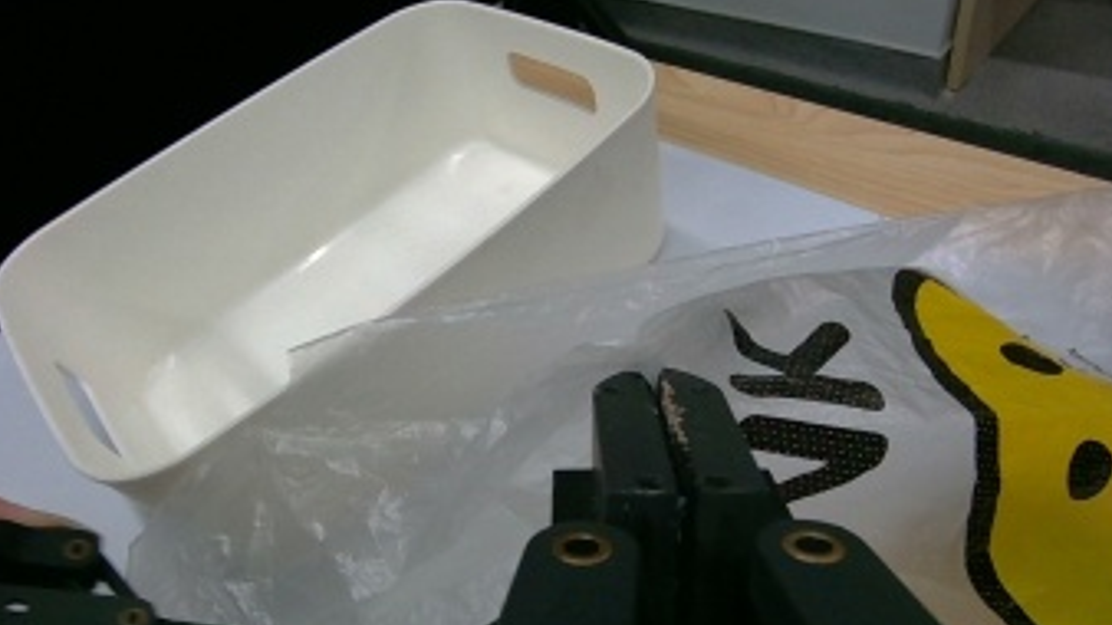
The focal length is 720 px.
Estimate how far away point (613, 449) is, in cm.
8.5
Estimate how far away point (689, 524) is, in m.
0.076
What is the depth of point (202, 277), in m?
0.394
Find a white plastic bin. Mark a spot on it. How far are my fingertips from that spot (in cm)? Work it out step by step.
Where the fingertips would meet: at (637, 406), depth ~ 11.2 cm
White plastic bin: at (347, 218), depth ~ 43.8 cm
Forward = object depth - fingertip depth = 43.8 - 11.2 = 32.6 cm
Right of the fingertips ~ -15.2 cm
Down from the fingertips ~ -9.6 cm
Distance = sqrt(forward**2 + right**2 + down**2) = sqrt(32.6**2 + (-15.2)**2 + (-9.6)**2) = 37.2 cm
